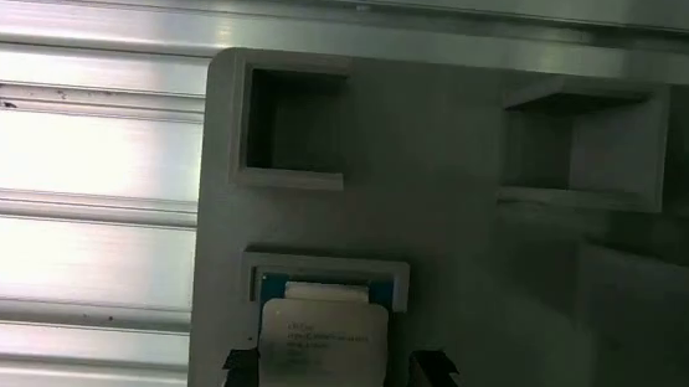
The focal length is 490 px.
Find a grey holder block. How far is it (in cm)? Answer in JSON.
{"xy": [584, 138], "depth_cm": 17.0}
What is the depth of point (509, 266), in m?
0.18
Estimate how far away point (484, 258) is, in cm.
18.0
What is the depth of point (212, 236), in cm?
17.7
